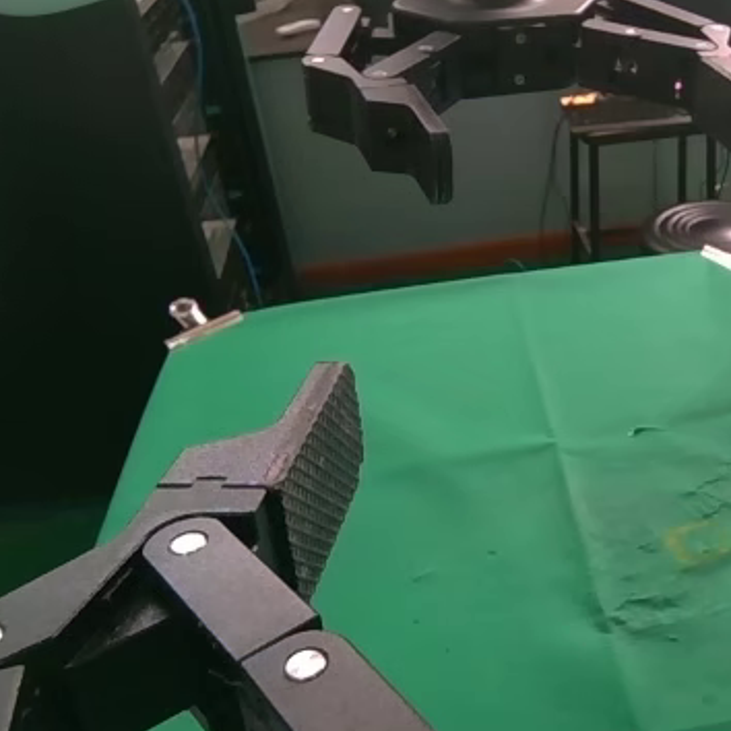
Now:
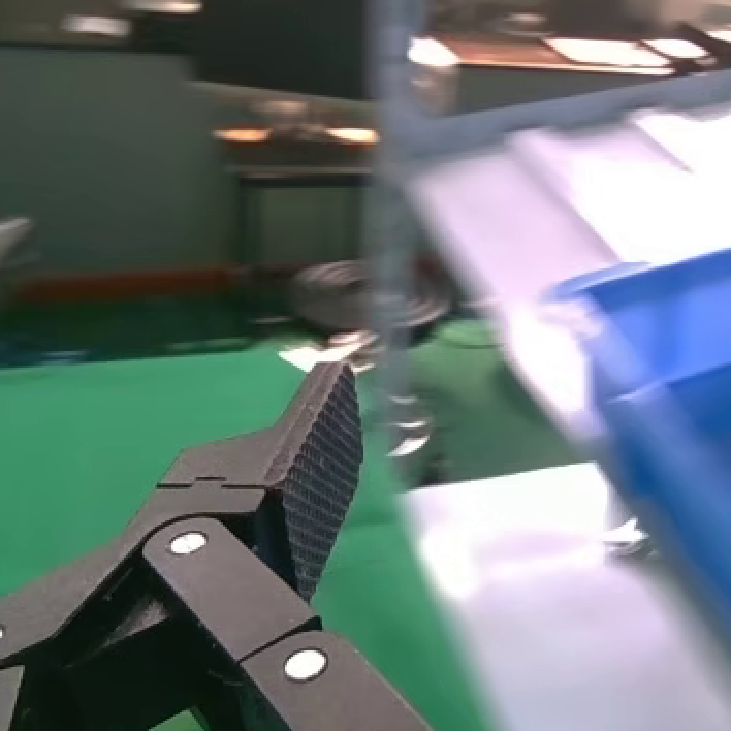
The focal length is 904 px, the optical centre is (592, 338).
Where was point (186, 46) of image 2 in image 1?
hidden
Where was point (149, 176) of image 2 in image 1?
[496, 148]
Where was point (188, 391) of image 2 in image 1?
[625, 287]
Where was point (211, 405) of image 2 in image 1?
[649, 297]
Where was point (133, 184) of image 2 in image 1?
[483, 157]
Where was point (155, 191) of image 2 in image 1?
[502, 161]
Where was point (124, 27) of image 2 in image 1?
hidden
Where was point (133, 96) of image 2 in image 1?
hidden
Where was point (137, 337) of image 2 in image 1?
hidden
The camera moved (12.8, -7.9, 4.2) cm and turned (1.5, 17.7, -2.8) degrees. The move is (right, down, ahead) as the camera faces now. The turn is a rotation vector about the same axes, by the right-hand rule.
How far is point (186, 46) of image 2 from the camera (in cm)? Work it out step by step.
Match in image 1: hidden, so can't triangulate
Depth by eye ≈ 205.0 cm
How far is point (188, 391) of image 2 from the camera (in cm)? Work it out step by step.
Match in image 1: (625, 287)
Lens distortion: small
Without the rotation = (625, 287) rotated by (-1.5, -17.7, 2.8) degrees = (342, 304)
Shift in x = 342 - 188 = 154 px
Pixels from centre = 342 - 592 = -250 px
Depth = (focal length · move right - pixels from centre · move ahead) / shift = (904 · 12.8 - (-250) · 4.2) / 154 = (11571.2 - (-1050)) / 154 = 12621.2 / 154 = 82.0 cm
